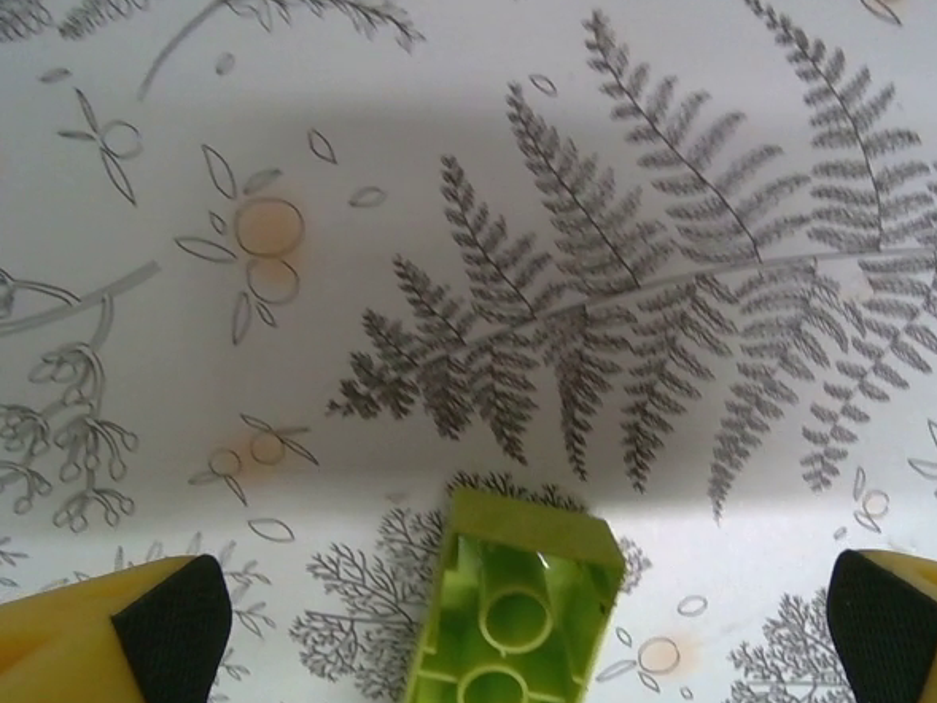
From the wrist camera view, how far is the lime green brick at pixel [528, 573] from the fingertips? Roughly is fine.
The gap is 2cm.
